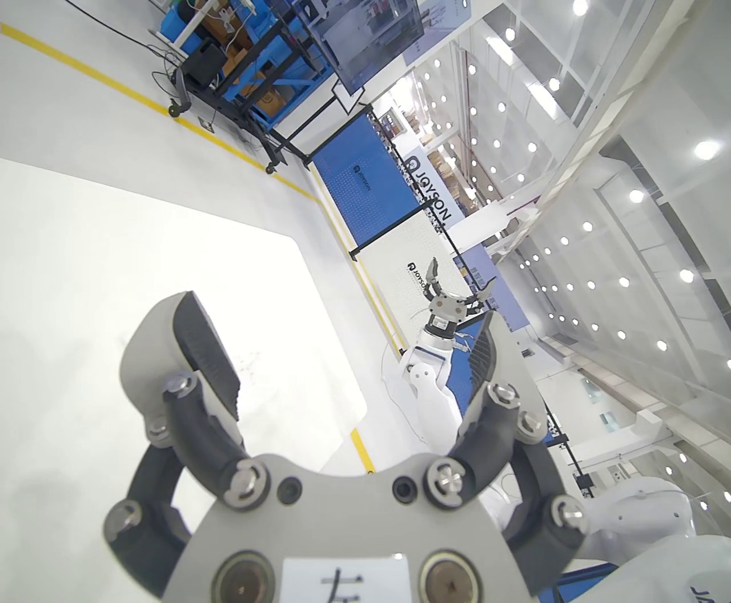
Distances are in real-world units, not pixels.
Kindly provide the distance between the spot at (568, 412) and the spot at (317, 162). No need to be exact. Tell me briefly.
Answer: Just about 6.7 m.
Check whether the distance from the camera to the spot at (167, 204) is below 0.3 m.
Answer: No.
the depth at the spot at (584, 228)? No need to be exact. Tell me briefly.
Answer: Around 5.2 m.
How far off is the spot at (212, 16) from whoever took this picture? No need to be exact. Tell me briefly.
Answer: Estimated at 2.1 m.
Which object has the greater depth, the spot at (568, 412) or the spot at (317, 162)? Answer in a sentence.
Answer: The more distant is the spot at (568, 412).
At what distance from the camera does the spot at (294, 106) appear? No need to be exact. Tell me briefly.
Answer: About 2.7 m.
